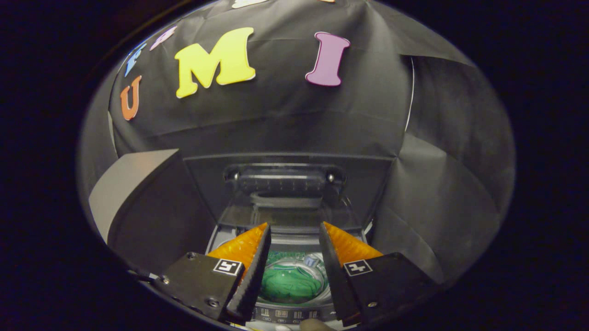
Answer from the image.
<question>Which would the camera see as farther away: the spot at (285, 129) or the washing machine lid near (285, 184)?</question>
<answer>the spot at (285, 129)</answer>
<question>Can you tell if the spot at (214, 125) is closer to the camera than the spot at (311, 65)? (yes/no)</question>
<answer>no</answer>
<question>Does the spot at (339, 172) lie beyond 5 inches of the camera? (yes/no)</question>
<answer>yes</answer>
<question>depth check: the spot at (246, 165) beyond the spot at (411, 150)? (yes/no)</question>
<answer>no</answer>
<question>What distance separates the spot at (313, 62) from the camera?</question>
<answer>16.0 inches</answer>
